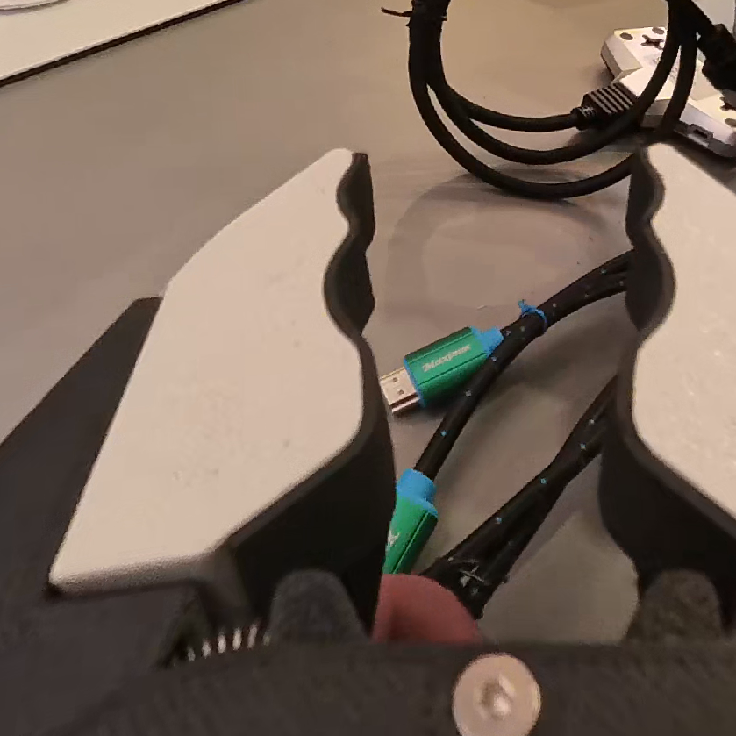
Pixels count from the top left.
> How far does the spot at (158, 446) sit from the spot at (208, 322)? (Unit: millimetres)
18
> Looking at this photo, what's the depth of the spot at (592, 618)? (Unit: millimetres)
203
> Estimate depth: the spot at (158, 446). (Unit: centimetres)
8.0
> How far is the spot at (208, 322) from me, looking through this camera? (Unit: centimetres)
9.2
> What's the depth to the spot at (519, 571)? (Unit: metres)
0.210
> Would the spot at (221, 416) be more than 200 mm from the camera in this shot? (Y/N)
N.
